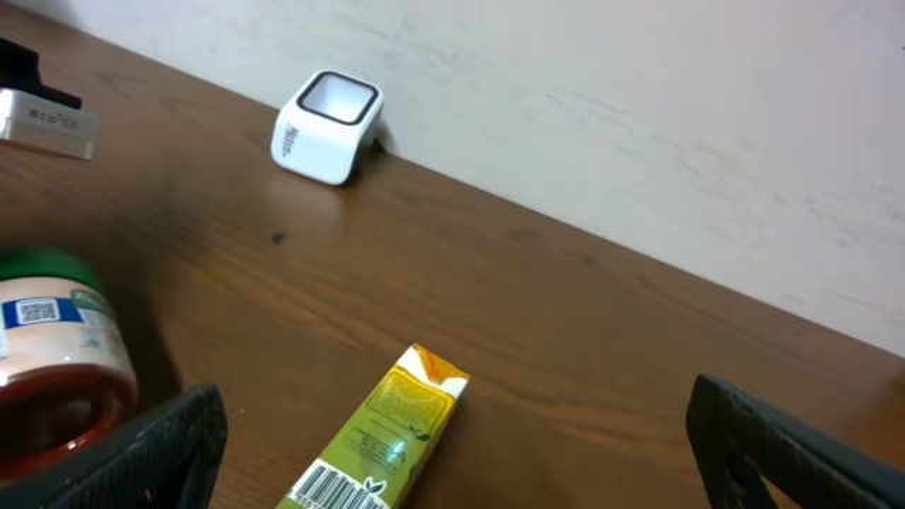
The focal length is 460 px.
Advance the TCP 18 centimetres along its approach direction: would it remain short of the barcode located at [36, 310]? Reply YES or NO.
NO

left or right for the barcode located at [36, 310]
left

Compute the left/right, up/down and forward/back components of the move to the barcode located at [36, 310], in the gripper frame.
17.4 centimetres left, 3.0 centimetres down and 9.1 centimetres forward

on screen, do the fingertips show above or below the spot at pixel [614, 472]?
above

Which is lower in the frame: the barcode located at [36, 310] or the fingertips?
the fingertips

